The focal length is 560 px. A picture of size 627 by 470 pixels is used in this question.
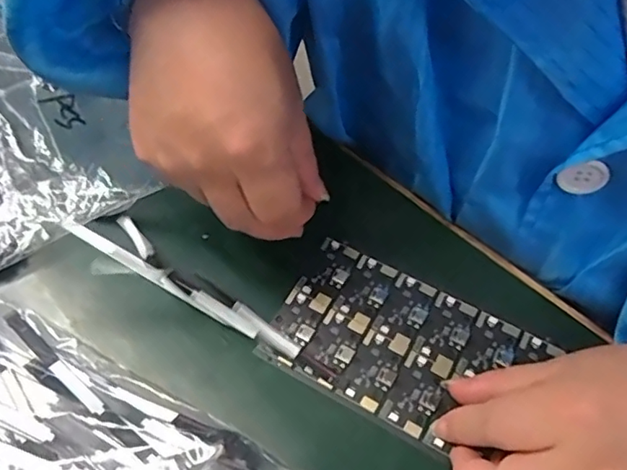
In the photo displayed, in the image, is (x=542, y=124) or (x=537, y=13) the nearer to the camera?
(x=537, y=13)

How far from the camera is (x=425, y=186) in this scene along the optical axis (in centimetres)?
30.7

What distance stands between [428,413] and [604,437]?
0.253 ft

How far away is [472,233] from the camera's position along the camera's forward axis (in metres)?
0.303

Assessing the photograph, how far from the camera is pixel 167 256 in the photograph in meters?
0.305

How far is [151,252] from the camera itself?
29.4cm

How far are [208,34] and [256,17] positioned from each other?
0.020 metres

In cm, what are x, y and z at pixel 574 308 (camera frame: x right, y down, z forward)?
(13.6, 3.8, 28.8)

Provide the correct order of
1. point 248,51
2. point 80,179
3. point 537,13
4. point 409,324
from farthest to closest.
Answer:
point 80,179
point 409,324
point 248,51
point 537,13

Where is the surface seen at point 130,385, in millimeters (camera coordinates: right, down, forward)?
(-87, 72, 264)

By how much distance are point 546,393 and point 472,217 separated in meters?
0.103

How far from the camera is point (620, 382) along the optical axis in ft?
0.702

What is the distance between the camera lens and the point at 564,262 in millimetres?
271

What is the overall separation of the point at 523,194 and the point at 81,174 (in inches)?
9.25

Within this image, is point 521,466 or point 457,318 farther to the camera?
point 457,318

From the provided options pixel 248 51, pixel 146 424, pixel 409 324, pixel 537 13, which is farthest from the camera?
pixel 409 324

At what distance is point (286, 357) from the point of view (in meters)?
0.273

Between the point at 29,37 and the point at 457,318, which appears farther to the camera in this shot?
the point at 457,318

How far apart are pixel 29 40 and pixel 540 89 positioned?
0.671 ft

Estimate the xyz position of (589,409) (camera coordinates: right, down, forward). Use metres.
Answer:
(0.101, 0.064, 0.204)

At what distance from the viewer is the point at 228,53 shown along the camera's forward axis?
20.7 centimetres

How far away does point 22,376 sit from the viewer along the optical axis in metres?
0.262

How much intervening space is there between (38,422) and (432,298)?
0.196 meters
